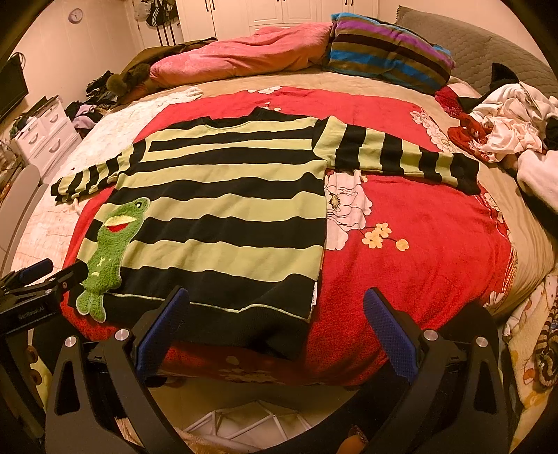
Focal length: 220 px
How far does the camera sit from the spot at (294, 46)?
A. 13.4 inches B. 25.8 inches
B
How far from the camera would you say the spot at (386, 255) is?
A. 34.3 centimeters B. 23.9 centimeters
B
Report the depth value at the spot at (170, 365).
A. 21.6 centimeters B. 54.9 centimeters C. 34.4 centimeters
A
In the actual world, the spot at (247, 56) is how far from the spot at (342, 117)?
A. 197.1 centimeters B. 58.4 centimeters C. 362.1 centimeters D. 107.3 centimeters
B
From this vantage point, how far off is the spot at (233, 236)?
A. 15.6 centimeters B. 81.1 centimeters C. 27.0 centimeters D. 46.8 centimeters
C
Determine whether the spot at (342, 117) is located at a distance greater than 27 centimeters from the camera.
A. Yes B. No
A
